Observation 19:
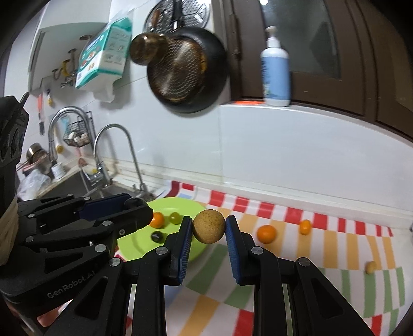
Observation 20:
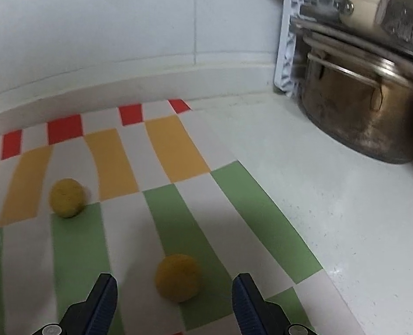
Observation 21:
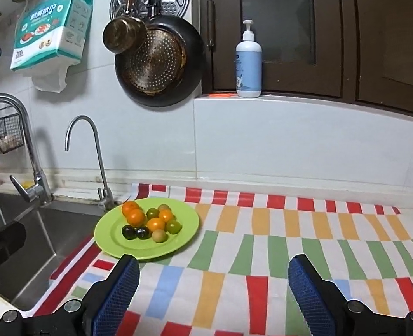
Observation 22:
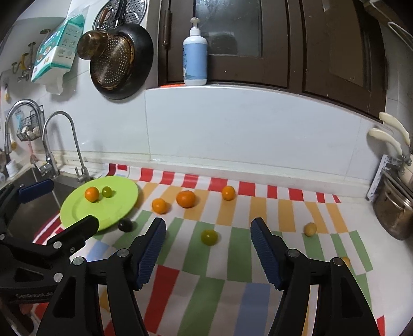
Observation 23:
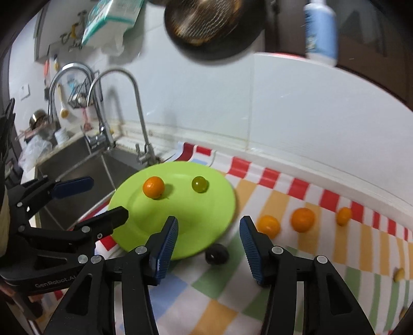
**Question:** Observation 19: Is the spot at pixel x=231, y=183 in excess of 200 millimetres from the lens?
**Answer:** yes

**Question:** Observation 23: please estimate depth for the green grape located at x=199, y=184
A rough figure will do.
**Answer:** Seen from the camera, the green grape located at x=199, y=184 lies at a depth of 276 millimetres.

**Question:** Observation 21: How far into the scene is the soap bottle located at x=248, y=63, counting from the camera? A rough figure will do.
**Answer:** From the lens, the soap bottle located at x=248, y=63 is about 503 millimetres away.

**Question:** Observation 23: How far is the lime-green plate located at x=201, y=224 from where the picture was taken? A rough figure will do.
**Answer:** The image puts the lime-green plate located at x=201, y=224 at a depth of 227 millimetres.

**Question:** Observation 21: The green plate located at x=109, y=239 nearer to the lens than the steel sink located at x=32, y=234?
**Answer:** yes

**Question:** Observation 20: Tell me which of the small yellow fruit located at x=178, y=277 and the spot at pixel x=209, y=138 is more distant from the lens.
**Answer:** Depth comparison of the small yellow fruit located at x=178, y=277 and the spot at pixel x=209, y=138: the farther is the spot at pixel x=209, y=138.

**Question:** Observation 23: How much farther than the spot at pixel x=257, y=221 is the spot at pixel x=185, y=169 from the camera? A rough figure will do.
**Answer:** How much farther the spot at pixel x=185, y=169 is than the spot at pixel x=257, y=221 from the camera: 92 millimetres.

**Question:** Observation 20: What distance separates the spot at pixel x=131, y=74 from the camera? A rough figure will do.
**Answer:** The camera is separated from the spot at pixel x=131, y=74 by 309 millimetres.

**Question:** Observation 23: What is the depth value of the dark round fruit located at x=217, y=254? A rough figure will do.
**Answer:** The distance from the camera to the dark round fruit located at x=217, y=254 is 174 millimetres.

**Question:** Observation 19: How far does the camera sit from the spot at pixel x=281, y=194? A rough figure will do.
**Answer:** The spot at pixel x=281, y=194 has a depth from the camera of 366 millimetres.

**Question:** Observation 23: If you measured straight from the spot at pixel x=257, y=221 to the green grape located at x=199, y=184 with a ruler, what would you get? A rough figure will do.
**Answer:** The direct distance between the spot at pixel x=257, y=221 and the green grape located at x=199, y=184 works out to 116 millimetres.

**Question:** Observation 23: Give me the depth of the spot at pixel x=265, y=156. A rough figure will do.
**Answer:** The camera sees the spot at pixel x=265, y=156 at a depth of 312 millimetres.

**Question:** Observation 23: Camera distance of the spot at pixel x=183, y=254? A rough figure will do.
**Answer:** The spot at pixel x=183, y=254 has a depth from the camera of 180 millimetres.

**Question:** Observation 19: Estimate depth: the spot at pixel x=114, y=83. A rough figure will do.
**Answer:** Along the camera's viewing axis, the spot at pixel x=114, y=83 is 429 millimetres out.

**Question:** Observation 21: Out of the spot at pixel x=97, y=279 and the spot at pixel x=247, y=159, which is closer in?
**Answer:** Of the spot at pixel x=97, y=279 and the spot at pixel x=247, y=159, the one in front from the camera's view is the spot at pixel x=97, y=279.

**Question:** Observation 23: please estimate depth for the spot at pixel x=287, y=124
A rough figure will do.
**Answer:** Relative to the camera, the spot at pixel x=287, y=124 sits at a depth of 260 millimetres.

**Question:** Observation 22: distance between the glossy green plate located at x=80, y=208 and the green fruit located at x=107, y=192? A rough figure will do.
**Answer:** Taking depth into account, the glossy green plate located at x=80, y=208 and the green fruit located at x=107, y=192 are 90 millimetres apart.

